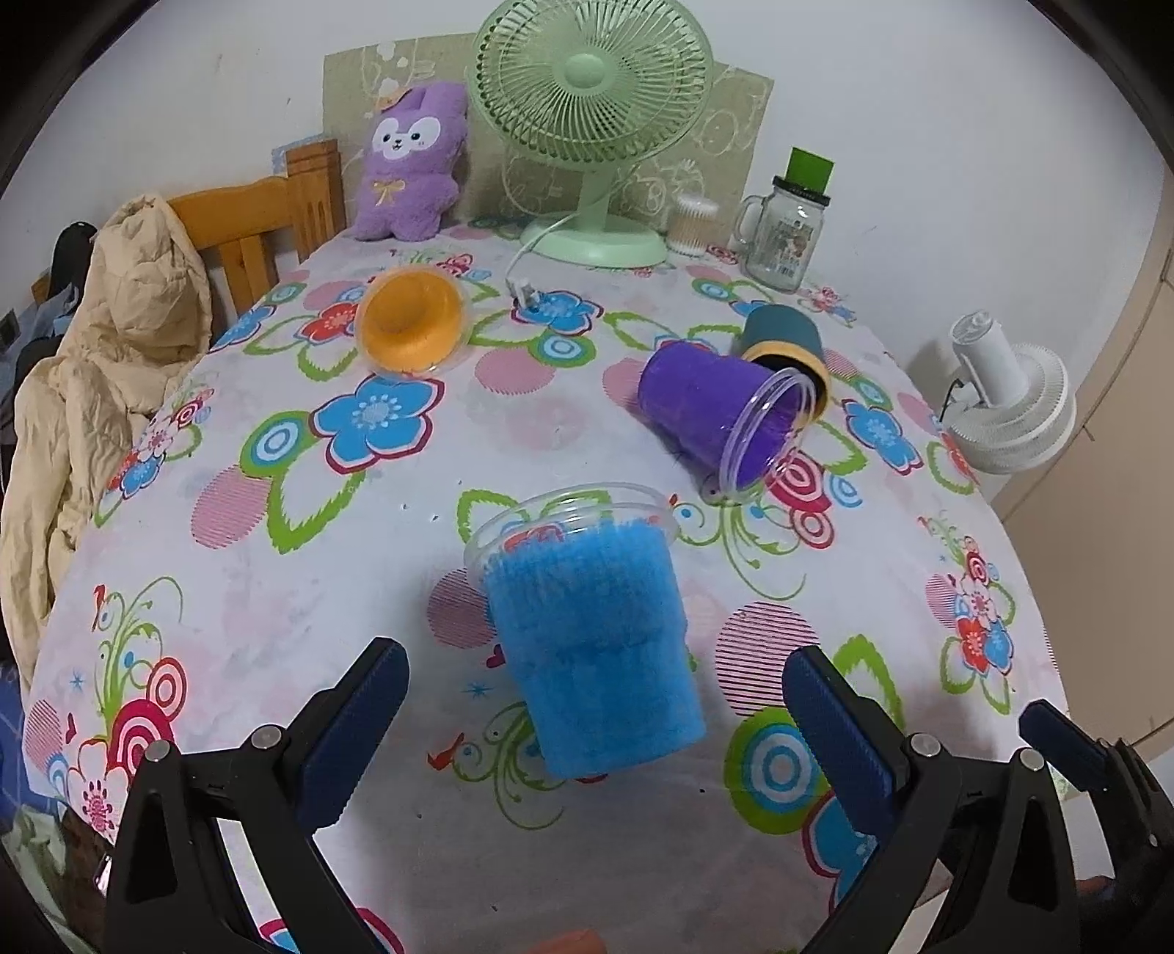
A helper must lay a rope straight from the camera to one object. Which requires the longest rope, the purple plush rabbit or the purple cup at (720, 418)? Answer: the purple plush rabbit
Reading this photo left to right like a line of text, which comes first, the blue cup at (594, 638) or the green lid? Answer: the blue cup
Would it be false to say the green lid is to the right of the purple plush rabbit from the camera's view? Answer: no
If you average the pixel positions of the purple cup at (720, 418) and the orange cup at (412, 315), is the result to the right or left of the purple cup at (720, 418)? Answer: left
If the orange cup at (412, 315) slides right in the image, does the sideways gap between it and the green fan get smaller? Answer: yes
